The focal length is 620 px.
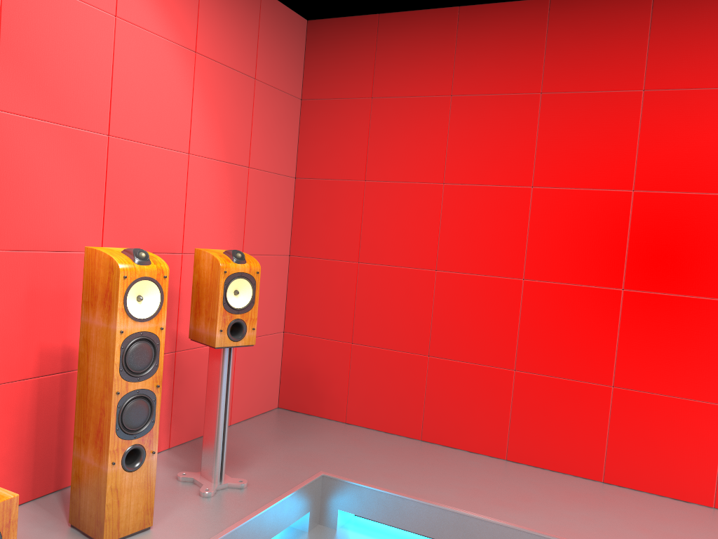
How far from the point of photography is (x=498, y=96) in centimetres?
342

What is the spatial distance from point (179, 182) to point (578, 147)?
6.71ft

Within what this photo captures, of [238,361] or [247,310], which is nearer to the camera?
[247,310]

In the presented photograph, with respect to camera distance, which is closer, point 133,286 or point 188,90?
point 133,286

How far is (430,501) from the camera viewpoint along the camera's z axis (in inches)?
110

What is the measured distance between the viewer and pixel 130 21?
270 cm

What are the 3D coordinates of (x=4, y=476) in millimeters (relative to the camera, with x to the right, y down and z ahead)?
(-1352, 790, 2372)

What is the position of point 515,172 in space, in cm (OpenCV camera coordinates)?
(85, -53, 338)

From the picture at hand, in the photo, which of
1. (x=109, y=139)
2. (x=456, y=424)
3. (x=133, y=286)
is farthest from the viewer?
(x=456, y=424)

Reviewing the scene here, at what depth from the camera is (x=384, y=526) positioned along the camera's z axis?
121 inches

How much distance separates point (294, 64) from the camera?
3.86 meters

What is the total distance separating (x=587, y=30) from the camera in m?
3.21

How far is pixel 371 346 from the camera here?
12.4 ft

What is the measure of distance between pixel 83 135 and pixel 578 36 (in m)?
2.46

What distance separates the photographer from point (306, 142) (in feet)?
13.0

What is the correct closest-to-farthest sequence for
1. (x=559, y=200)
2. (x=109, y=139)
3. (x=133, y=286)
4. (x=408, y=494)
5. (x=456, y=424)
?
(x=133, y=286) < (x=109, y=139) < (x=408, y=494) < (x=559, y=200) < (x=456, y=424)

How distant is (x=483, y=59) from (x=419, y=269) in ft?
4.03

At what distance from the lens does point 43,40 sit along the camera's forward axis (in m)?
2.34

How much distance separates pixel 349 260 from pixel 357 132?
78cm

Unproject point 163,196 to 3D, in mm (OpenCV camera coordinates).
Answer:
(-935, -347, 2976)

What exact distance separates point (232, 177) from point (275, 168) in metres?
0.43

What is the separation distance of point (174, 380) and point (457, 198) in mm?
1817

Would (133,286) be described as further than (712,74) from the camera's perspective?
No
